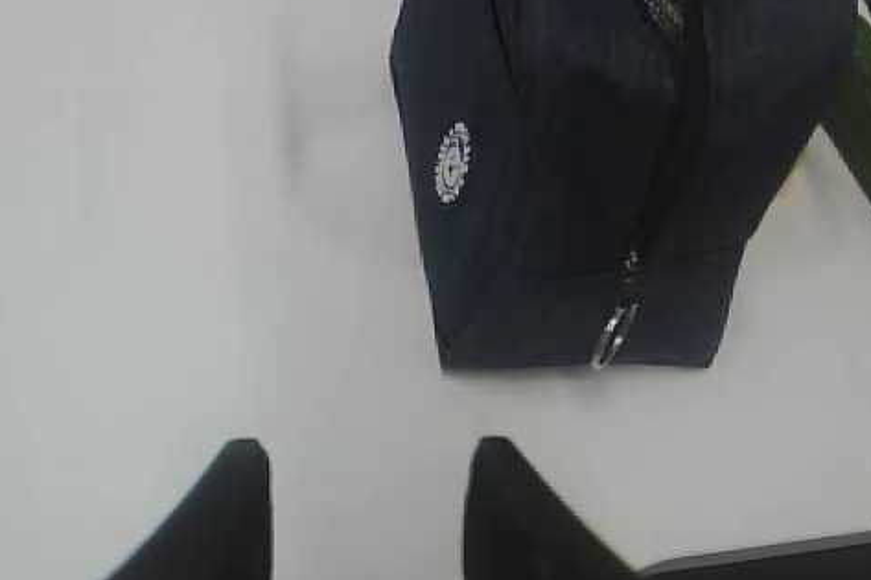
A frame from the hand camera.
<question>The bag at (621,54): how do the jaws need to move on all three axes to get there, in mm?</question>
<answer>Measured from the fingertips in the gripper frame, the bag at (621,54) lies 81 mm right, 32 mm up and 188 mm forward.</answer>
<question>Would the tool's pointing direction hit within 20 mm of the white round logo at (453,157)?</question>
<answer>No</answer>
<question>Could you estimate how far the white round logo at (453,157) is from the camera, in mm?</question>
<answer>The distance from the camera to the white round logo at (453,157) comes out to 391 mm.</answer>
